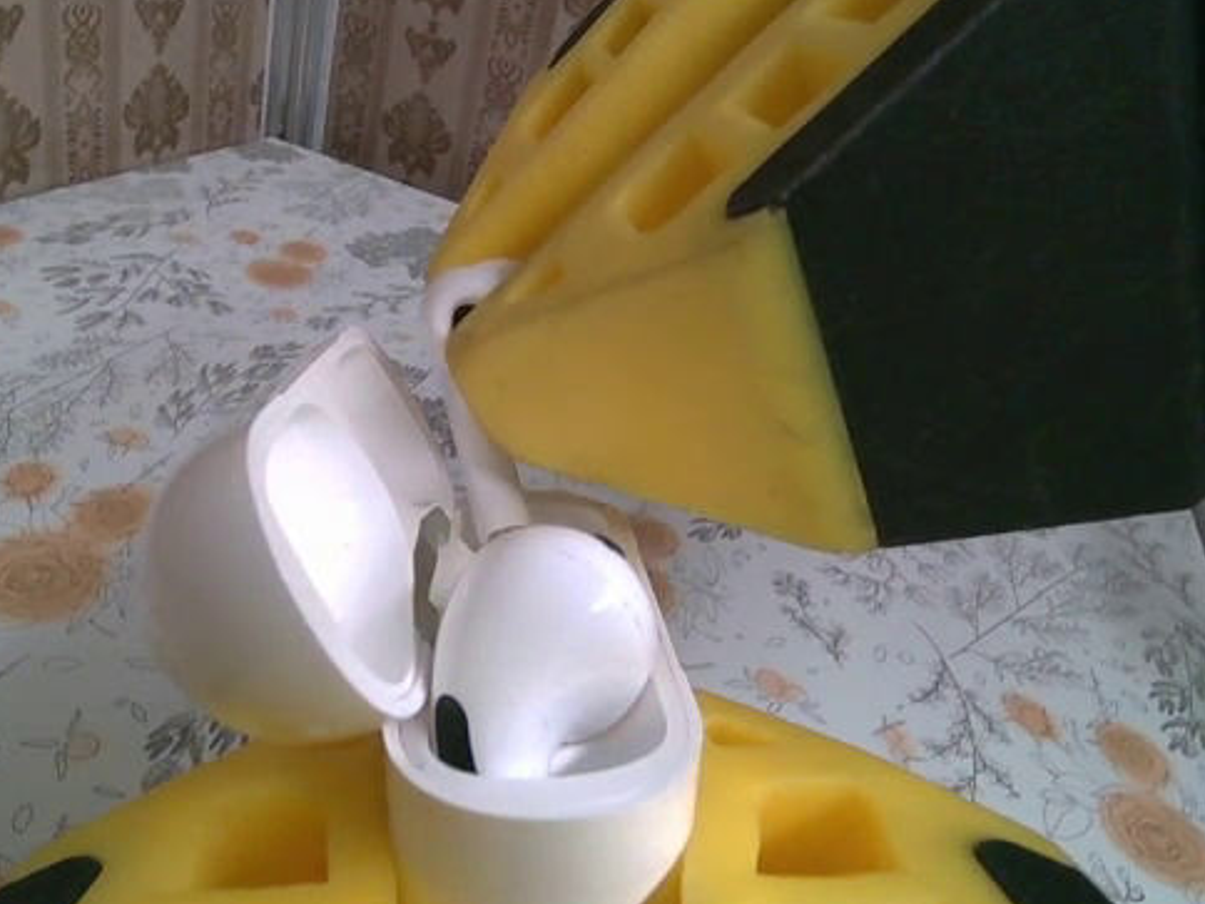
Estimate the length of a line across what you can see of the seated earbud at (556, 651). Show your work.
Actual span: about 1.5 cm
Endpoints: (436, 651), (656, 651)
Span in pixels = 656 - 436 = 220 px
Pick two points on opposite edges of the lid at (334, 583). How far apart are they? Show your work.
Actual span: about 2.1 cm
Endpoints: (215, 440), (424, 691)
Span in pixels = sqrt((424 - 215)^2 + (691 - 440)^2) = 327 px
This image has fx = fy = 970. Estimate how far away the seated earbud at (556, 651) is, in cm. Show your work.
Distance from the camera = focal length * actual span / span in pixels = 970 * 1.5 / 220 = 6.6 cm
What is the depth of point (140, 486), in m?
0.387
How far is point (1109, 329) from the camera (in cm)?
7.5
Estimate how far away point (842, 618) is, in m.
0.405
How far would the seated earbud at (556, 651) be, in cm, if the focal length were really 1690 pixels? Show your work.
Distance from the camera = focal length * actual span / span in pixels = 1690 * 1.5 / 220 = 11.5 cm
